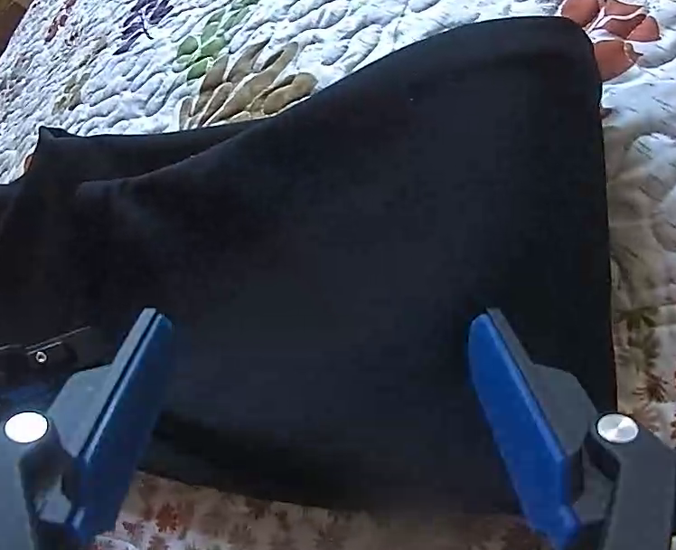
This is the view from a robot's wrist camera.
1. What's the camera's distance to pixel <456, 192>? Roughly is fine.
7 inches.
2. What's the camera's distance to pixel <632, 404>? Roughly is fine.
6 inches.
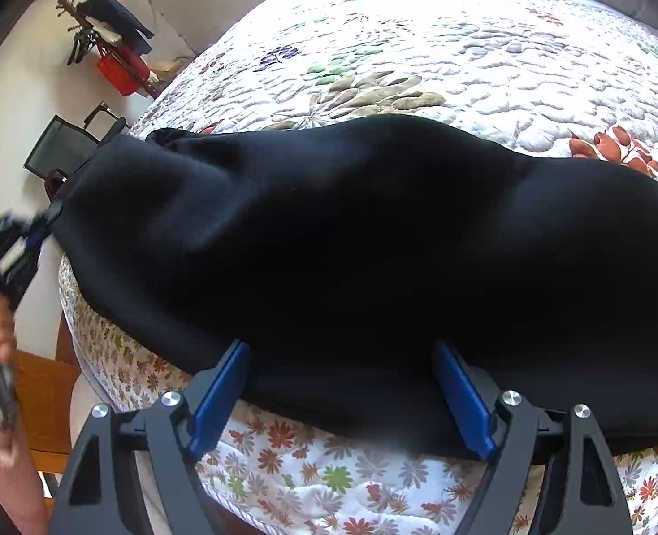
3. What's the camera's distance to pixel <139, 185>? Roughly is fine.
7 inches.
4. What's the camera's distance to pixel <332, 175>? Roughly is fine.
4 inches.
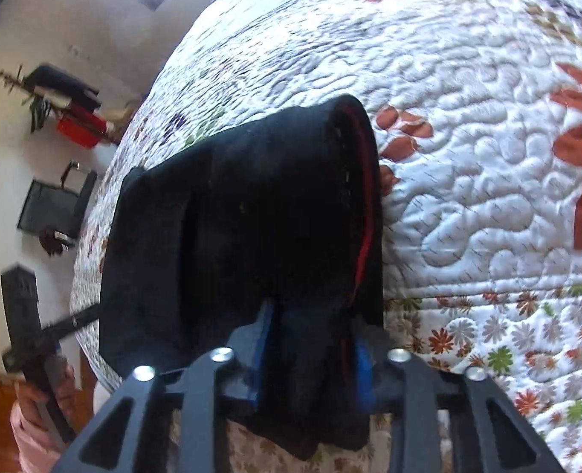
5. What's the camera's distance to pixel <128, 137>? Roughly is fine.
25 inches.
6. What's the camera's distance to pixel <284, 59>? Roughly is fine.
10 inches.
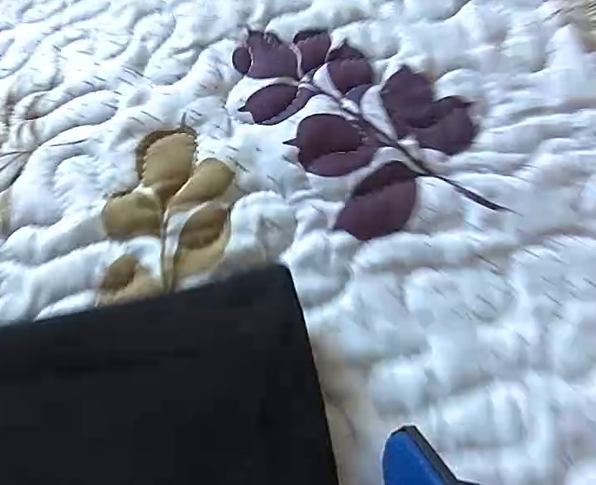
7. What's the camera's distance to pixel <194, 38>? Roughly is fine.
7 inches.
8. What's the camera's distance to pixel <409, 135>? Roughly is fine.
6 inches.
